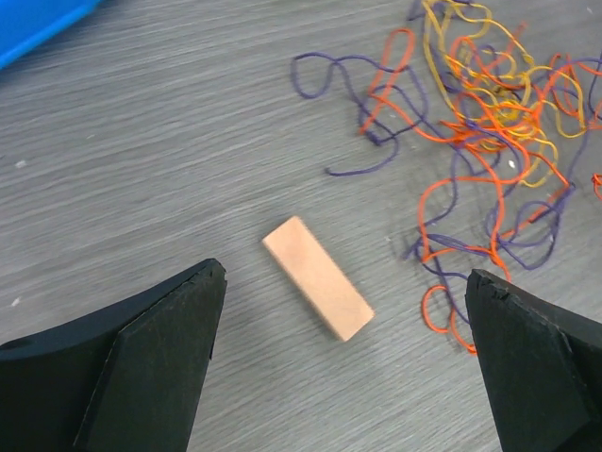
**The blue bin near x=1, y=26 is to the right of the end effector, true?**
No

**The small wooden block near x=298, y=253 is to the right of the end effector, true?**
No

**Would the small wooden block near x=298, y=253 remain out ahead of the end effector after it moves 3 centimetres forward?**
Yes

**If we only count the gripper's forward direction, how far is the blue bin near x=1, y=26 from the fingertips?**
The blue bin near x=1, y=26 is 0.112 metres ahead.

